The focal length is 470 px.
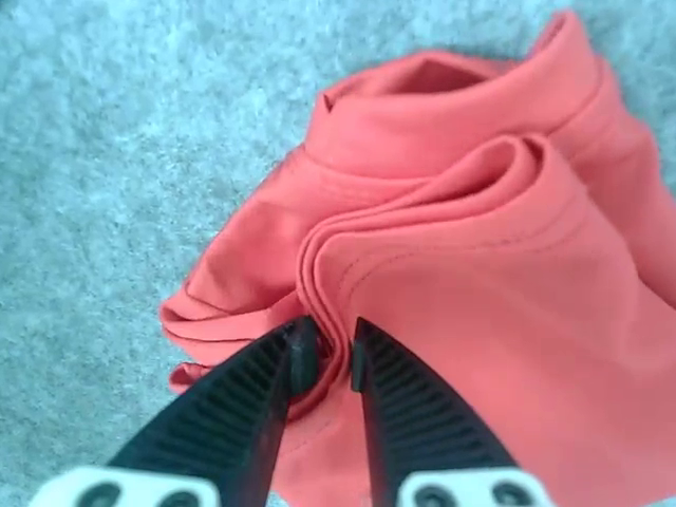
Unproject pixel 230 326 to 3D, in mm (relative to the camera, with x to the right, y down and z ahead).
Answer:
(-34, 21, 139)

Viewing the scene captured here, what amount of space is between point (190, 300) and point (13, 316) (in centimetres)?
6.6

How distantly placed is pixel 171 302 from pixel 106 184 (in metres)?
0.04

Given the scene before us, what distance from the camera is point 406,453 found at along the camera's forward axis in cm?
8.4

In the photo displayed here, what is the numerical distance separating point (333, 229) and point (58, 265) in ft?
0.29

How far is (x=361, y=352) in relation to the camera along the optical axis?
0.12 meters

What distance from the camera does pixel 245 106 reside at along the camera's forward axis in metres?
0.12

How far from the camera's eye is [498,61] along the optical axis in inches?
4.42

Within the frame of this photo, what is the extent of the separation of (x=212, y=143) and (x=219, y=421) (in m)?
0.07

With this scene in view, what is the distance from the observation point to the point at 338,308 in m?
0.13

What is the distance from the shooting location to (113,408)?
17.4 centimetres

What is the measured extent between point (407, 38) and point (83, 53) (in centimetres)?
7.8

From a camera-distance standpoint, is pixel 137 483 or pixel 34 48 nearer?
pixel 137 483

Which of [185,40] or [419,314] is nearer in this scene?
[185,40]

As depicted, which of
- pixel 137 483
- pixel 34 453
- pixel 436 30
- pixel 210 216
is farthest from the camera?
pixel 34 453

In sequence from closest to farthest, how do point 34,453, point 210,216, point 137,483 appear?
point 137,483
point 210,216
point 34,453

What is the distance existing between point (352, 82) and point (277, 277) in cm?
5.6

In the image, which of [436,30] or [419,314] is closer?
[436,30]

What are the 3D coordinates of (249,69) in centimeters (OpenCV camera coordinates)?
(-2.4, -4.5, 11.7)

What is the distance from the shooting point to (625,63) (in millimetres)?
114

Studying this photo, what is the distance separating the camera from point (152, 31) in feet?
0.37

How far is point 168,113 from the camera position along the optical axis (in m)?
0.12

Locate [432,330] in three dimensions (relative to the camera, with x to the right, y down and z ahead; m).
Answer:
(0.025, 0.022, 0.140)
